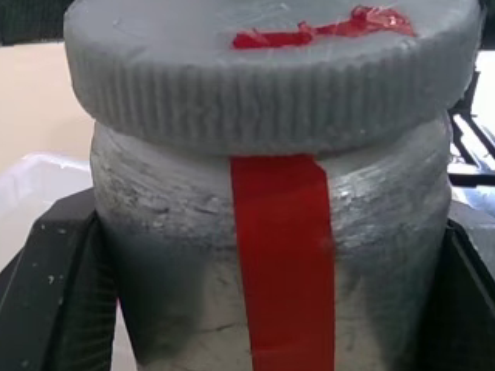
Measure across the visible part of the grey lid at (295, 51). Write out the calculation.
Actual size ≈ 4.5 cm
Edges: (67, 51), (475, 51)
Size in pixels = 475 − 67 = 408 px
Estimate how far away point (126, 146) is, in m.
0.069
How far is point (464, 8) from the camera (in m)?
0.068
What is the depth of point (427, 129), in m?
0.067
